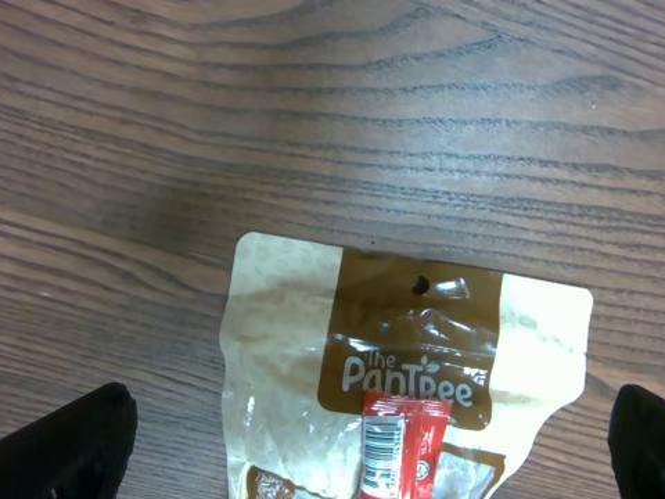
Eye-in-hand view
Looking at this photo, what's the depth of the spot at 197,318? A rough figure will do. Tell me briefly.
8 inches or so.
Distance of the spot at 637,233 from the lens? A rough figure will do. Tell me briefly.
Close to 7 inches.
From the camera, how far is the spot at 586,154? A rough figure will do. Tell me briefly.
Close to 7 inches.
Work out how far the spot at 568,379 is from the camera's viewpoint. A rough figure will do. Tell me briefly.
7 inches or so.
